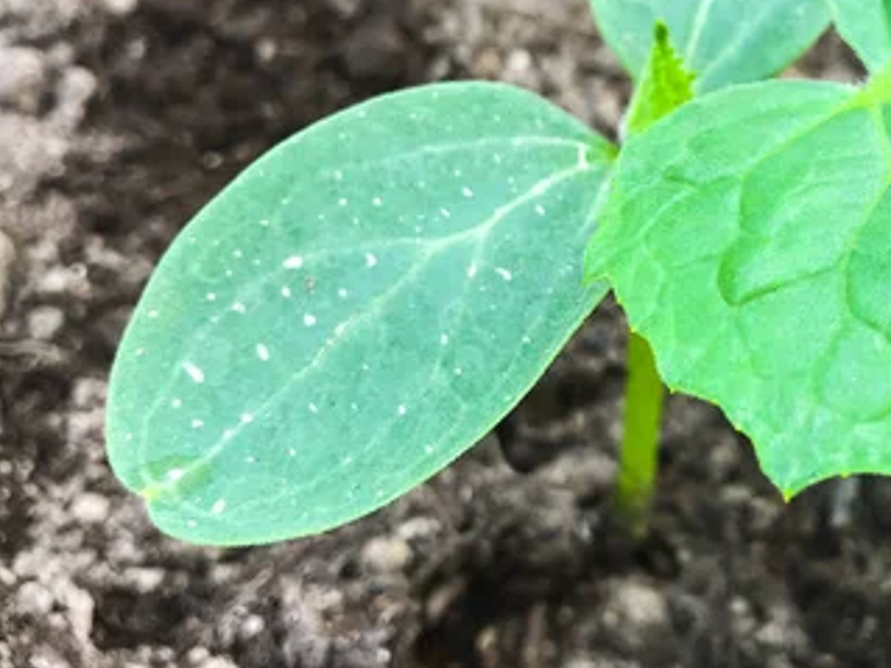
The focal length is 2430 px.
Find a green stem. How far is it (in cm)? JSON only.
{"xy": [641, 359], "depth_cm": 19.0}
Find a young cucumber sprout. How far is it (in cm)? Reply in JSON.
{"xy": [833, 233], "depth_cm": 16.9}
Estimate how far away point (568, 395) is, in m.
0.216
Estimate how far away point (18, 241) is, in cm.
21.0
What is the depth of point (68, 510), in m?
0.197
